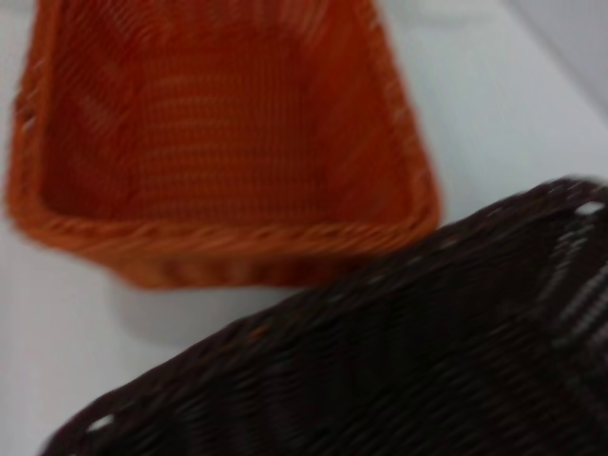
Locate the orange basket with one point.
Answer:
[219,142]

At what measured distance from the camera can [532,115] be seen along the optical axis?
0.464 m

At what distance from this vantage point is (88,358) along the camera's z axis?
12.46 inches

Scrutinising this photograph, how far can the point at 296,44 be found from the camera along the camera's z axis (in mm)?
457

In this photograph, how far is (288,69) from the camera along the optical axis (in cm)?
44.7

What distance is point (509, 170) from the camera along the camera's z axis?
0.422m

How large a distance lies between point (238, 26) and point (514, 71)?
9.20 inches

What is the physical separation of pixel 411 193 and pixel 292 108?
0.576ft

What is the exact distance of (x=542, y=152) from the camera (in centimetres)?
44.0

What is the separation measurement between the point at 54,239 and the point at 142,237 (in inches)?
1.39

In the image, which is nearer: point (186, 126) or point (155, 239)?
point (155, 239)

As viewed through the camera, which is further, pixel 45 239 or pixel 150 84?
pixel 150 84

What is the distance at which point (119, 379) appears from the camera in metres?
0.310

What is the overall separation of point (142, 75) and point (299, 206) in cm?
15.7

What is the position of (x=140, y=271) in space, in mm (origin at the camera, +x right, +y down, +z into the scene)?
(-89, 22, 302)

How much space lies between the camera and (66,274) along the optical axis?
1.132 feet

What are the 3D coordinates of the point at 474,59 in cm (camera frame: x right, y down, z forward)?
(14.0, -14.5, 49.5)
